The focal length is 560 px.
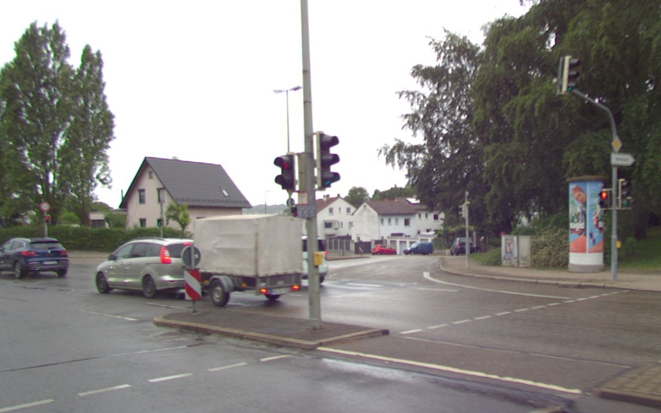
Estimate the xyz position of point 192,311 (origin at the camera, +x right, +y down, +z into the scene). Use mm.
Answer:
(-2928, 2207, 12252)

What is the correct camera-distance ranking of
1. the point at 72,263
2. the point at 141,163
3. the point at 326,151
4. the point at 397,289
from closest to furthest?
the point at 326,151 < the point at 397,289 < the point at 72,263 < the point at 141,163

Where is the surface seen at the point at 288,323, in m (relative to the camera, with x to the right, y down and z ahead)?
(-0.71, 1.99, 9.76)

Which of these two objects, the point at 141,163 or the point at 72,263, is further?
the point at 141,163

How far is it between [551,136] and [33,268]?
20798 millimetres

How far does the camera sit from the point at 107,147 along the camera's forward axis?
45886mm

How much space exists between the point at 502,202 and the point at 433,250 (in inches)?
1321

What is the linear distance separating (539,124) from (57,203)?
128 feet

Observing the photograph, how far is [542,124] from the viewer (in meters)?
20.6

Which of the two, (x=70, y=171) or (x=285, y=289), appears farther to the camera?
(x=70, y=171)

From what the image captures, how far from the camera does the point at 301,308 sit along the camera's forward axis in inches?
506

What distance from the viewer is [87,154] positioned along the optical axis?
4378 centimetres

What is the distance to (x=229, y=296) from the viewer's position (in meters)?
14.2

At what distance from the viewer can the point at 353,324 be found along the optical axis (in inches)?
402

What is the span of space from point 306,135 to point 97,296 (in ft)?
35.7

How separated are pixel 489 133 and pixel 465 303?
18298mm

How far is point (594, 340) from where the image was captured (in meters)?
7.91

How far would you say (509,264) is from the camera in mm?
24124

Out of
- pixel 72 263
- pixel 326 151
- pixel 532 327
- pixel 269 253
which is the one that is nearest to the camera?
pixel 326 151

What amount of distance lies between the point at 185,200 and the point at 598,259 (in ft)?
142

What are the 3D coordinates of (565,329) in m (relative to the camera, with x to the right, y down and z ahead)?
(3.94, 2.00, 8.89)

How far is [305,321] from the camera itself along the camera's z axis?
981cm

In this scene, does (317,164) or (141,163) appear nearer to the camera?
(317,164)
